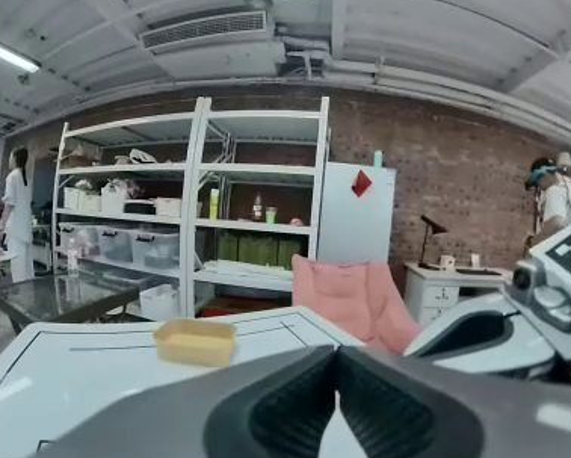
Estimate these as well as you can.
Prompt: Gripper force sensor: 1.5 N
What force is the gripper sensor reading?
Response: The gripper force sensor reads 1.5 N.

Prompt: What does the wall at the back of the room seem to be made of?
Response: Reddish-brown brick

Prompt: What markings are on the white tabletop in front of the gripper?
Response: It has thin, dark straight lines on it.

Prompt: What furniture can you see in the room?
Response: There are white shelving units, a pink chair, a dark glass-topped table, a white desk and a white table in front.

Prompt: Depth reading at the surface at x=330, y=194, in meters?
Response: The depth is 1.66 m.

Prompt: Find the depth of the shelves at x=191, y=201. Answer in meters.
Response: It's roughly 1.82 m from the lens.

